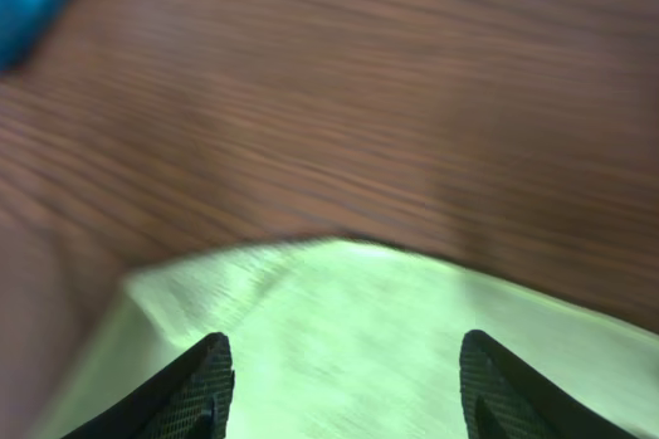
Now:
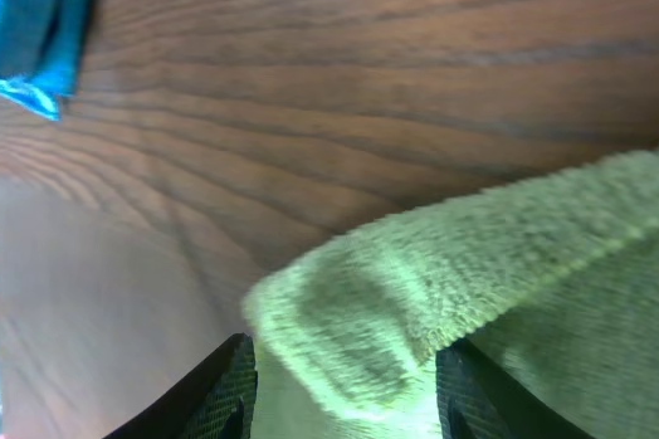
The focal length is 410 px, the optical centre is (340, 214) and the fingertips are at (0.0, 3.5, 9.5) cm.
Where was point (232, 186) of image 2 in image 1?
[122, 221]
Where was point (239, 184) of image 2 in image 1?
[129, 222]
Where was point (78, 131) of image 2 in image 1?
out of view
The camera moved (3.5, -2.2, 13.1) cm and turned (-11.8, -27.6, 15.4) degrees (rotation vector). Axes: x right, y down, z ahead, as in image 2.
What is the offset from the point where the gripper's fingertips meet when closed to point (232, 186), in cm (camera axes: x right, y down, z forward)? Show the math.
In image 1: (122, 221)
Lens distortion: small
Without the rotation = (122, 221) rotated by (11.8, 27.6, -15.4) degrees = (333, 166)
Parallax in x = 333 - 232 = 101 px
Pixels from centre = 333 - 340 = -7 px
Depth = (focal length · move right - pixels from centre · move ahead) / parallax = (410 · 3.5 - (-7) · 13.1) / 101 = (1435 - (-91.7)) / 101 = 1526.7 / 101 = 15.1 cm
Right of the camera = (x - centre x) · depth / focal length = (232 - 340) · 15.1 / 410 = -4.0 cm
Down from the camera = (y - centre y) · depth / focal length = (186 - 214) · 15.1 / 410 = -1.0 cm
From the fingertips = (right, down, depth) - fingertips = (-4.0, -1.0, 15.1) - (0.0, 3.5, 9.5) = (-4.0, -4.5, 5.6) cm
Would the fingertips close on that exact spot? no
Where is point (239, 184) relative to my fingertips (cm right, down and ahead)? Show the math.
In image 1: (129, 222)
Lens distortion: small
Without the rotation = (129, 222) rotated by (11.8, 27.6, -15.4) degrees = (338, 165)
Parallax in x = 338 - 239 = 99 px
Pixels from centre = 338 - 340 = -2 px
Depth = (focal length · move right - pixels from centre · move ahead) / parallax = (410 · 3.5 - (-2) · 13.1) / 99 = (1435 - (-26.2)) / 99 = 1461.2 / 99 = 14.8 cm
Right of the camera = (x - centre x) · depth / focal length = (239 - 340) · 14.8 / 410 = -3.6 cm
Down from the camera = (y - centre y) · depth / focal length = (184 - 214) · 14.8 / 410 = -1.1 cm
From the fingertips = (right, down, depth) - fingertips = (-3.6, -1.1, 14.8) - (0.0, 3.5, 9.5) = (-3.6, -4.6, 5.3) cm
Would the fingertips close on that exact spot? no
